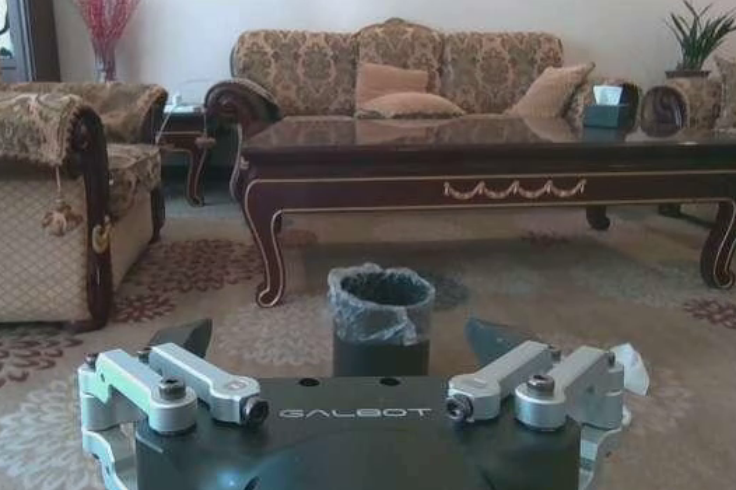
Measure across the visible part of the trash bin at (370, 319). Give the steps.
True span ~ 20.2 cm
Endpoints: (333, 319), (430, 319)
Span in pixels = 430 - 333 = 97 px
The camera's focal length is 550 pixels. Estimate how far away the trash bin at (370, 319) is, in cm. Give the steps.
Distance from the camera = focal length * true span / span in pixels = 550 * 20.2 / 97 = 114.5 cm
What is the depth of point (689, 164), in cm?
174.2
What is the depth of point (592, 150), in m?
1.686
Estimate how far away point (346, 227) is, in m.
2.634
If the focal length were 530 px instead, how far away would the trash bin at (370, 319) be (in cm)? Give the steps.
Distance from the camera = focal length * true span / span in pixels = 530 * 20.2 / 97 = 110.4 cm
